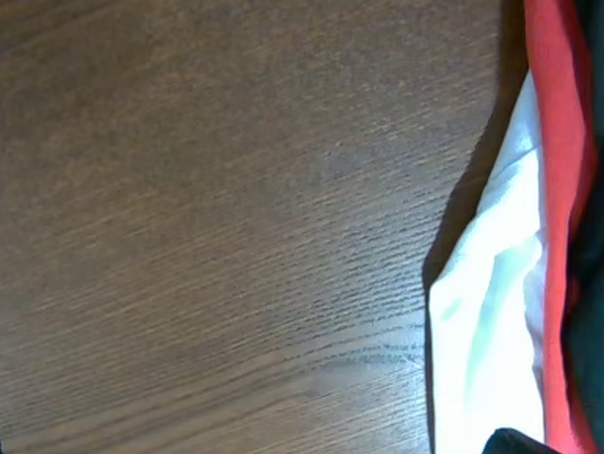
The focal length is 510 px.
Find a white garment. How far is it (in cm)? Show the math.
Location: (485, 300)
Edge pixels: (428, 311), (541, 312)
Size in pixels = sqrt((541 - 428)^2 + (312 - 311)^2) = 113 px
True size ≈ 4.6 cm
Depth = focal length * true size / size in pixels = 510 * 4.6 / 113 = 20.8 cm
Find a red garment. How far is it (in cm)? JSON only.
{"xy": [554, 38], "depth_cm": 17.3}
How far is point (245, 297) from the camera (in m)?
0.214
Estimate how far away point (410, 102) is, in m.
0.193
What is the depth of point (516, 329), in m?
0.218
